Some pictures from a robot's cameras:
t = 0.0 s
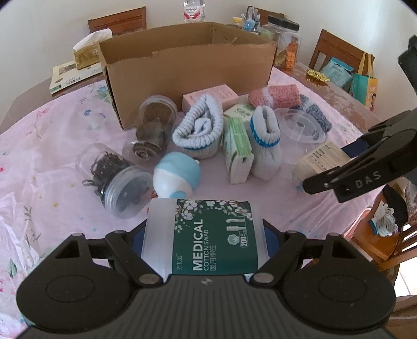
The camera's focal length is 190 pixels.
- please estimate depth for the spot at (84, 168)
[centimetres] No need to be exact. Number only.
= 19
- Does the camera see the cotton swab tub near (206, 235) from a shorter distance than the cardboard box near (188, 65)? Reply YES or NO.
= YES
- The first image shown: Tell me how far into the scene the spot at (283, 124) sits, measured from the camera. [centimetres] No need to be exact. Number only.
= 23
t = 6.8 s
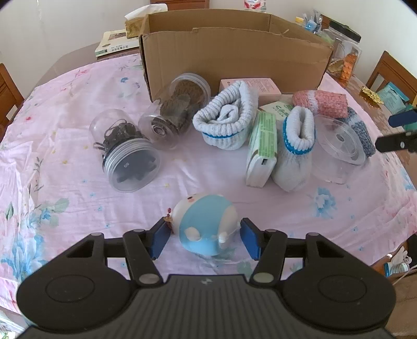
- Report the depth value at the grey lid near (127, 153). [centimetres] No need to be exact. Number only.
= 15
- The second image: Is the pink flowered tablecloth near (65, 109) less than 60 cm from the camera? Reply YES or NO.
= YES
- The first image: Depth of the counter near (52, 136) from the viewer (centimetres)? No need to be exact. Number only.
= 26
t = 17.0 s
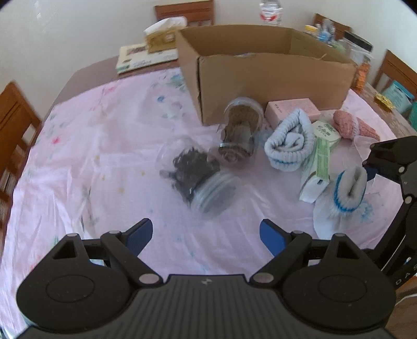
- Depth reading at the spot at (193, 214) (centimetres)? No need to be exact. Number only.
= 20
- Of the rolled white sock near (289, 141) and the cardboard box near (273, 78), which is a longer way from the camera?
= cardboard box
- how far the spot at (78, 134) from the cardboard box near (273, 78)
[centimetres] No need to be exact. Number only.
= 33
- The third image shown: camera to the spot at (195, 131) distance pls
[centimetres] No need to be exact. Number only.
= 27
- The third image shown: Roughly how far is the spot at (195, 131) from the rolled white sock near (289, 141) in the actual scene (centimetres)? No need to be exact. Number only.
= 14
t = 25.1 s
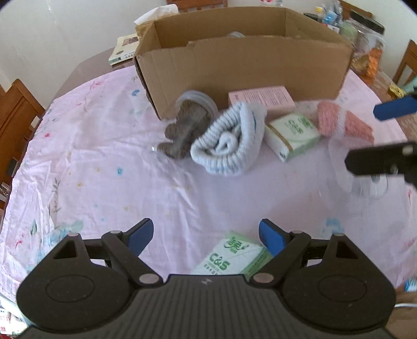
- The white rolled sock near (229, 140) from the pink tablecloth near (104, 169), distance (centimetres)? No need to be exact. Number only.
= 17
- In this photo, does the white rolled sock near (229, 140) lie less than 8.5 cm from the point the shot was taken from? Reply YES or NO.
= NO
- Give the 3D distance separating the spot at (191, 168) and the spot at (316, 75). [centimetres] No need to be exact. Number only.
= 21
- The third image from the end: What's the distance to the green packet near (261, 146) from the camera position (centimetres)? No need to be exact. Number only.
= 16
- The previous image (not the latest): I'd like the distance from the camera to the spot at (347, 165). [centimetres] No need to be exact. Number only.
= 23
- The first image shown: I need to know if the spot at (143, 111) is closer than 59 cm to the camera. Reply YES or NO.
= YES
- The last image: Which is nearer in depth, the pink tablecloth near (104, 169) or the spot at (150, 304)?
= spot at (150, 304)
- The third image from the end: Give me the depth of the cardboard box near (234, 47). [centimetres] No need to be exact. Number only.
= 20
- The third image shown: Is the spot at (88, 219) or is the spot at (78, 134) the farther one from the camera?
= spot at (78, 134)
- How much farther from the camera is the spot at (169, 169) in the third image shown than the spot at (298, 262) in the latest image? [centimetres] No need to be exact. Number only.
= 13
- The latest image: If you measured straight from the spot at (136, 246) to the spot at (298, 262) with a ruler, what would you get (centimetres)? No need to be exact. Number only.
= 10
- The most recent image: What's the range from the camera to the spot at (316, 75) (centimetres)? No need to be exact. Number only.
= 21
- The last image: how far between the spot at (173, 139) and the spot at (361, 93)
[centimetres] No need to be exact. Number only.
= 36
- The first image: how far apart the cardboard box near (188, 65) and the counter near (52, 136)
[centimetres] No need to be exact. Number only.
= 26
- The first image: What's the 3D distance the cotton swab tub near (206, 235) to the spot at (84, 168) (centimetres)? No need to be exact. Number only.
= 16
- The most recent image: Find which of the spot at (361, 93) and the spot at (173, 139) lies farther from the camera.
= spot at (361, 93)
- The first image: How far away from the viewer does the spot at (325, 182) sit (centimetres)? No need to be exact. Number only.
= 15
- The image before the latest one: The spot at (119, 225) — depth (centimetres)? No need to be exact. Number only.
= 19
